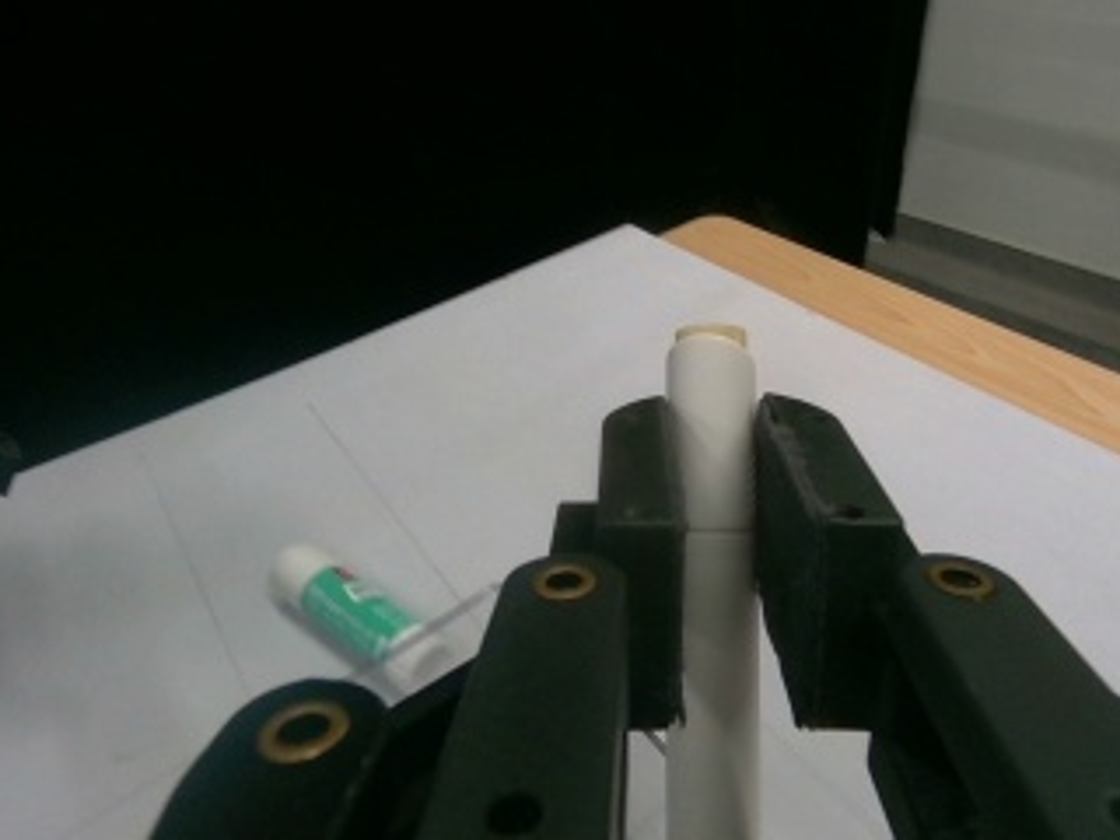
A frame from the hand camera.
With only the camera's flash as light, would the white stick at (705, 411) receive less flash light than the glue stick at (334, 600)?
no
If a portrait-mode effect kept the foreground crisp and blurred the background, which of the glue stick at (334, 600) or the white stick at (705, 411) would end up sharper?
the white stick
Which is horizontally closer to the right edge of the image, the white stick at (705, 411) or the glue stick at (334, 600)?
the white stick
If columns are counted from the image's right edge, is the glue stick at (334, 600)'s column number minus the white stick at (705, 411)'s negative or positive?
positive
